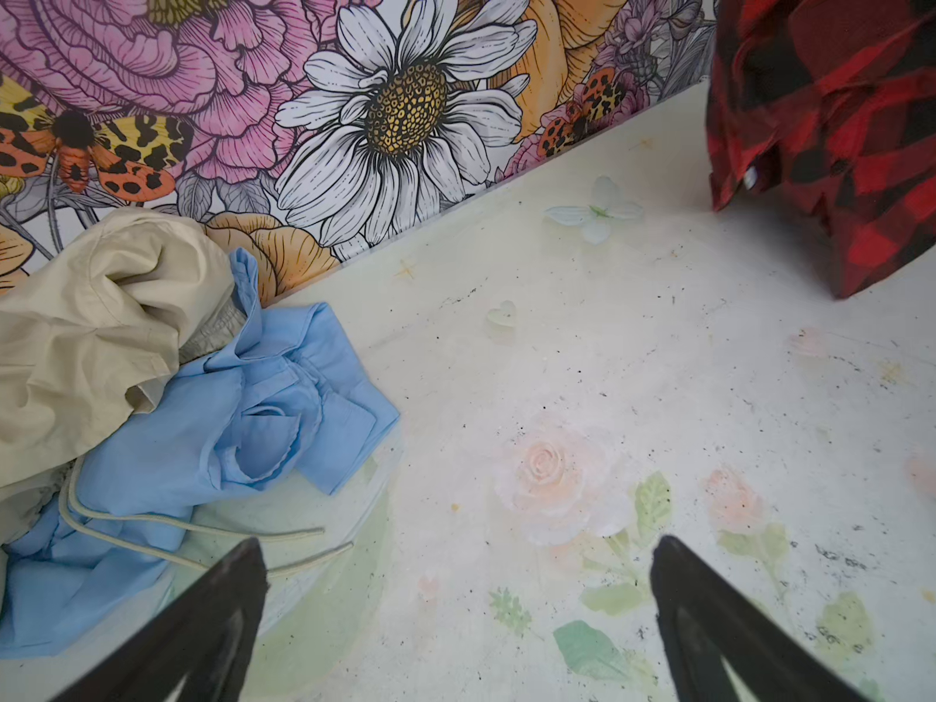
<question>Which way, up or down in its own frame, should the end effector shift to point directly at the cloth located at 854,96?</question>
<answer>up</answer>
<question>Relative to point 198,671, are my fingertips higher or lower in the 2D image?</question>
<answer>higher</answer>
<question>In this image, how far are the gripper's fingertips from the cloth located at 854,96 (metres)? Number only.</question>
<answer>0.421</answer>
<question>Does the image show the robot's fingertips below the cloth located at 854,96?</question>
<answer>yes</answer>
